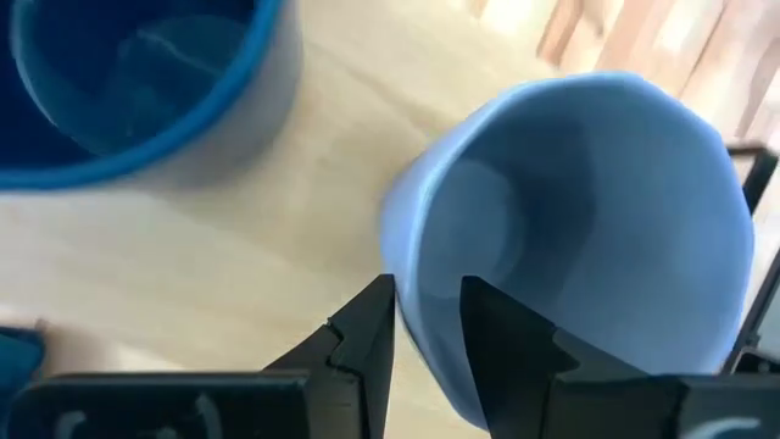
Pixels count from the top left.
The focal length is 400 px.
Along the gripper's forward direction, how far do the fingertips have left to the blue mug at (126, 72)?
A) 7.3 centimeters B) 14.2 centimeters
A)
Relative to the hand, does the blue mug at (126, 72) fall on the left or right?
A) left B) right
A)
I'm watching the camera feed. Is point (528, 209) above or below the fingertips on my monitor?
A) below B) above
B)
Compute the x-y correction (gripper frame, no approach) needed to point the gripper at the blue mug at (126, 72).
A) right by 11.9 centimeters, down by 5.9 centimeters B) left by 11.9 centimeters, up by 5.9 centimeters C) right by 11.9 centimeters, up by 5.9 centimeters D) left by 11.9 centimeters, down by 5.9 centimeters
B)
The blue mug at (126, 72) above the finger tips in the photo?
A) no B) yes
B)
